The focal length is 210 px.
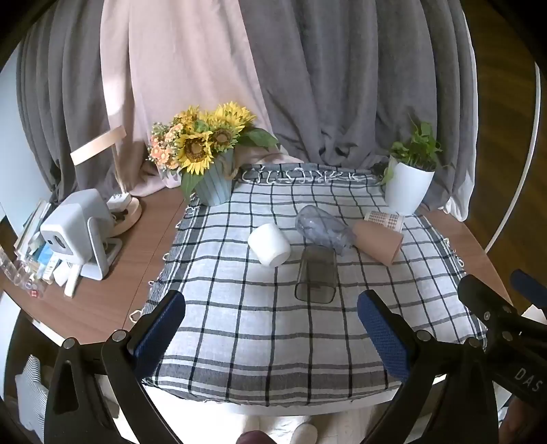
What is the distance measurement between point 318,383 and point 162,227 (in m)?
0.524

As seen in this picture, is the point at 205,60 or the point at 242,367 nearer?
the point at 242,367

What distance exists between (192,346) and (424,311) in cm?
42.5

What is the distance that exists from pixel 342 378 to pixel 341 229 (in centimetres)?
27.4

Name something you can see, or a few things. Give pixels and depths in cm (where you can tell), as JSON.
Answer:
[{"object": "bluish clear cup", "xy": [323, 230]}, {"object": "white plant pot", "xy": [408, 188], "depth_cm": 46.7}, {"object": "checked cloth", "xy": [240, 327], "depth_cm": 31.9}, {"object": "wooden table", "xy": [112, 290], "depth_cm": 36.7}, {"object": "sunflower pot", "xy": [214, 185], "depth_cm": 53.5}, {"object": "tan cup", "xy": [377, 241], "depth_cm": 38.2}]

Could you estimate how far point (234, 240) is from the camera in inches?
18.57

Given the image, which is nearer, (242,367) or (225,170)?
(242,367)

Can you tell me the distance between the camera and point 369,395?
222mm

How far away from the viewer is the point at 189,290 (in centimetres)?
37.3

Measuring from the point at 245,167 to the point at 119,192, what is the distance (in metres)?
0.492

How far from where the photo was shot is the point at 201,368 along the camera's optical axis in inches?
10.29

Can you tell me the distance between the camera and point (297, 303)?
0.351m

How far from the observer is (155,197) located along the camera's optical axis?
656 mm

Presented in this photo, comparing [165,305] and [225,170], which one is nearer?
[165,305]

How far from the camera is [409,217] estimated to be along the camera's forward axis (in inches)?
20.47

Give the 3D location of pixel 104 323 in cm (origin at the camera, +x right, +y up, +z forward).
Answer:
(-34.8, -19.2, 30.3)

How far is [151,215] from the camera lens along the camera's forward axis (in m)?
0.575

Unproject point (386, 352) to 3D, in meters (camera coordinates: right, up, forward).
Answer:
(0.048, -0.051, 0.067)
